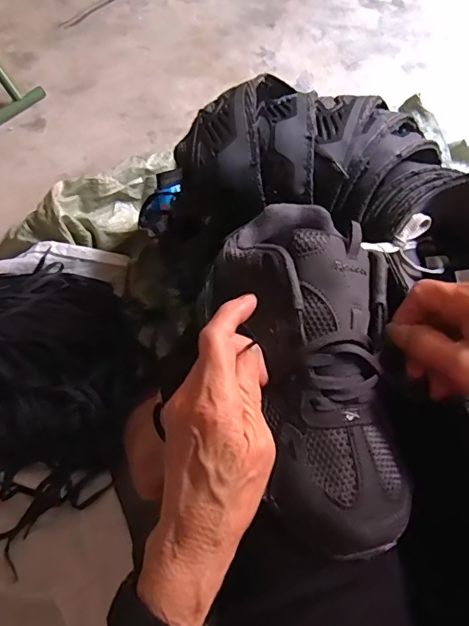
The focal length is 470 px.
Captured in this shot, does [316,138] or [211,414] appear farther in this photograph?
[316,138]

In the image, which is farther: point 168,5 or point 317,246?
point 168,5

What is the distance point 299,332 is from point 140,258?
20.79 inches

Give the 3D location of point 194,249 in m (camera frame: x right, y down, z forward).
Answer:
(-0.048, -0.078, 0.567)

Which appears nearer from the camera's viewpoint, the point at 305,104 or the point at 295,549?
the point at 295,549

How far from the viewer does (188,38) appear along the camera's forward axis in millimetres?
1003

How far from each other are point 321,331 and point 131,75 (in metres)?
0.883

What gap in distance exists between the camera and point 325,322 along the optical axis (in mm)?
307

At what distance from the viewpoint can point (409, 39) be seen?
100.5 cm

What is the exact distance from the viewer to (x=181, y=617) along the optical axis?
0.257m

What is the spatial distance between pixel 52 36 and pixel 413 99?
0.790 m

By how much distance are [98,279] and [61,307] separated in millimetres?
120

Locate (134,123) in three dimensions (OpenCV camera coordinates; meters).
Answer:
(-0.207, -0.395, 0.947)

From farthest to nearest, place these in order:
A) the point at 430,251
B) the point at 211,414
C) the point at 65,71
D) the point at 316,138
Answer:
1. the point at 65,71
2. the point at 430,251
3. the point at 316,138
4. the point at 211,414

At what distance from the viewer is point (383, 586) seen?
32.3cm

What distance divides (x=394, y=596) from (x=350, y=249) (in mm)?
228

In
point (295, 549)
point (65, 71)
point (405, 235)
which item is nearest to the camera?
point (295, 549)

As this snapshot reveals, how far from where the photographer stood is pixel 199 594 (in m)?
0.261

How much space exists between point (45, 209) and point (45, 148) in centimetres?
25.9

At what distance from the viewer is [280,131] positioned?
1.447ft

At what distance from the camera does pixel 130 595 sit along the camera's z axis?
0.898 feet

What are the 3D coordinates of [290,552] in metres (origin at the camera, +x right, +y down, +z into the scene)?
(0.035, 0.147, 0.306)

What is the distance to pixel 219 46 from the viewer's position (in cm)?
98.0
